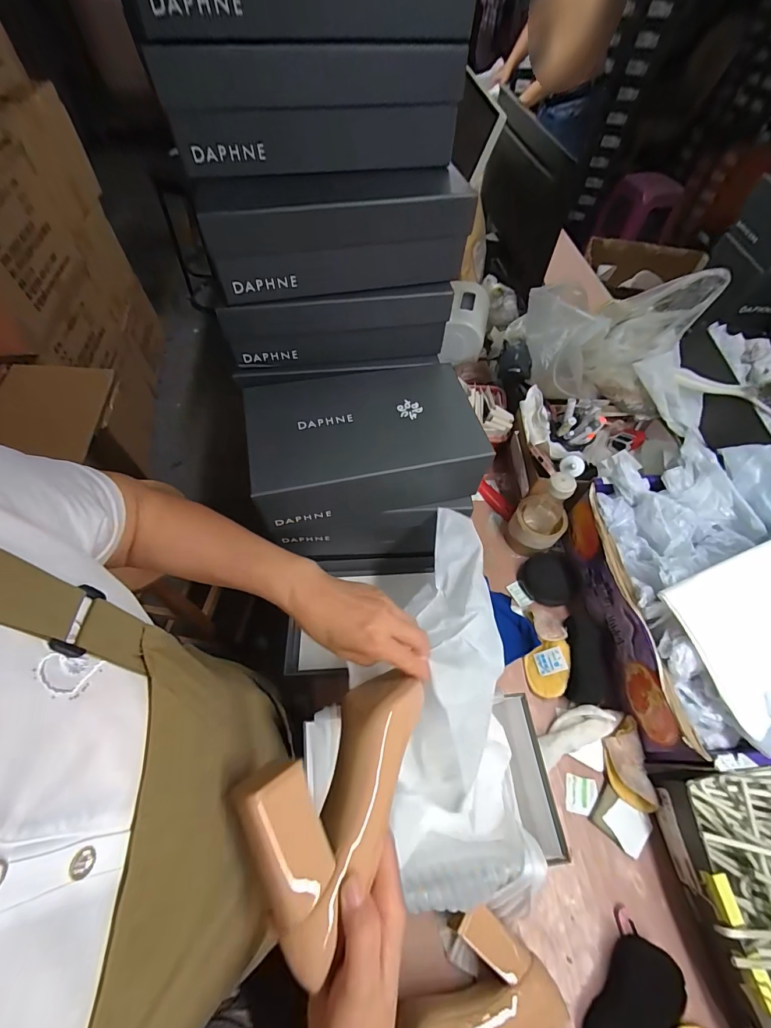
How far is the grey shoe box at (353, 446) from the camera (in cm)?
55.0
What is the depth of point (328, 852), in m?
0.282
